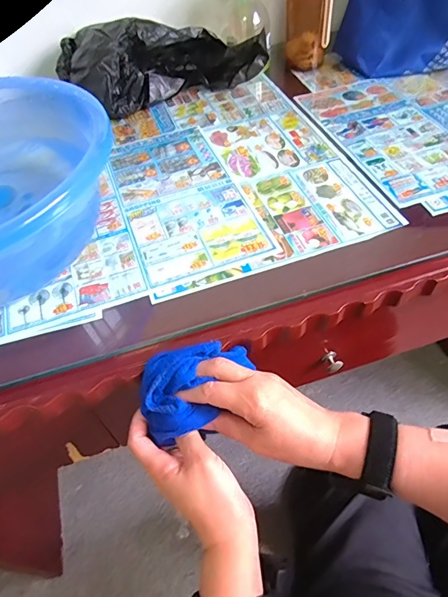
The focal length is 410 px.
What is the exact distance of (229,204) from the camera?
0.497 m

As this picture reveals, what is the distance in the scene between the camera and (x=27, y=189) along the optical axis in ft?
1.599

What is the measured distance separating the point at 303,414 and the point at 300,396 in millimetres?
23

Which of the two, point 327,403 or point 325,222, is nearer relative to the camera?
point 325,222

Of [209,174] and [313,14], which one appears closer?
[209,174]

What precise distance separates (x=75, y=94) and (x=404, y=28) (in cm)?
50.6

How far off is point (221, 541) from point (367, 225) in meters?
0.343

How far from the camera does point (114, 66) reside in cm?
59.5

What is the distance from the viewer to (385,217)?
46.3 centimetres

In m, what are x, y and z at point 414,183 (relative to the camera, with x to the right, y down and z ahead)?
(0.230, -0.139, 0.493)

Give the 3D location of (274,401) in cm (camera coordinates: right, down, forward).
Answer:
(4.0, 8.3, 32.8)

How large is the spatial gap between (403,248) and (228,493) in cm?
30.2

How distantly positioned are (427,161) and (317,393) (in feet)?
2.467

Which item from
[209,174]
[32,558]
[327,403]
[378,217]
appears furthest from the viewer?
[327,403]

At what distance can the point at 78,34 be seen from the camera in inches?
25.26

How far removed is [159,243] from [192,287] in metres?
0.077

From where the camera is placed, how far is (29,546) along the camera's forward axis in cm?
88.6

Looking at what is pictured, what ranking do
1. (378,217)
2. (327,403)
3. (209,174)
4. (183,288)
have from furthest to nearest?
1. (327,403)
2. (209,174)
3. (378,217)
4. (183,288)

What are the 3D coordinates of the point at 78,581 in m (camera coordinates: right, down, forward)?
(-0.326, 0.632, 0.915)

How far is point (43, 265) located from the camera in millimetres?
430

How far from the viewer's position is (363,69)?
2.199 ft

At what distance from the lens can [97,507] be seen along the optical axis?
1016 millimetres

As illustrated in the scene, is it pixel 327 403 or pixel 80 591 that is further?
pixel 327 403
